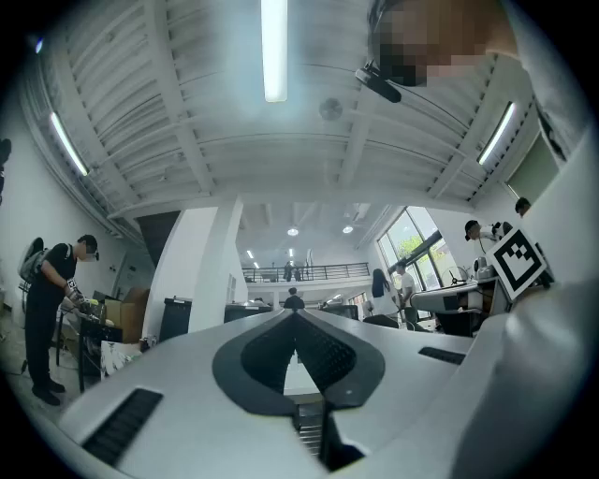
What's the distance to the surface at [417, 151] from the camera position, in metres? 1.45 meters
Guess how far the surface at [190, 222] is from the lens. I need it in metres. 1.90 meters
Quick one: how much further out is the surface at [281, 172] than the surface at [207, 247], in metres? 0.53 meters
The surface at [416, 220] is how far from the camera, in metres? 4.65 meters
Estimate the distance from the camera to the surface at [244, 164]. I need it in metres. 1.63 meters
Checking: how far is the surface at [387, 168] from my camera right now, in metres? 1.75 meters
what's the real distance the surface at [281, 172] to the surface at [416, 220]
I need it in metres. 5.69 meters
